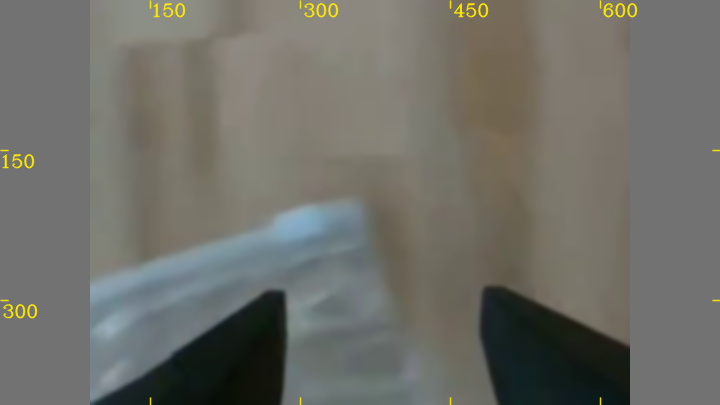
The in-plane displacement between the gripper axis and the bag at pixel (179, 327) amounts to 6.1 centimetres left and 4.1 centimetres down.
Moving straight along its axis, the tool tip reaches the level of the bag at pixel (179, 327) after 5.9 centimetres.
